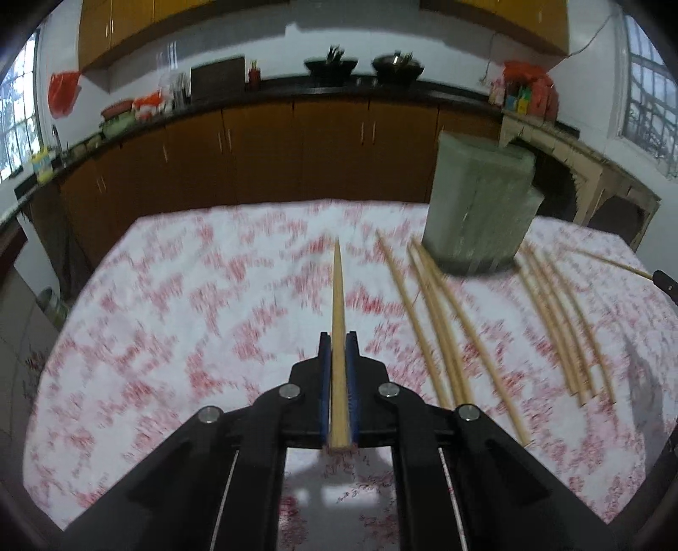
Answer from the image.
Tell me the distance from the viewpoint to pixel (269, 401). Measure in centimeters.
7.6 cm
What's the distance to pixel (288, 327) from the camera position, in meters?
0.229 m
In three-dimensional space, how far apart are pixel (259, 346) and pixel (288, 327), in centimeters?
3.2 cm
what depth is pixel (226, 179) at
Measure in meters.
1.329 m
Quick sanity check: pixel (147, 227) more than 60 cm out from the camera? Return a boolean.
False
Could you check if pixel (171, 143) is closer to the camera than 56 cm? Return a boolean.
False
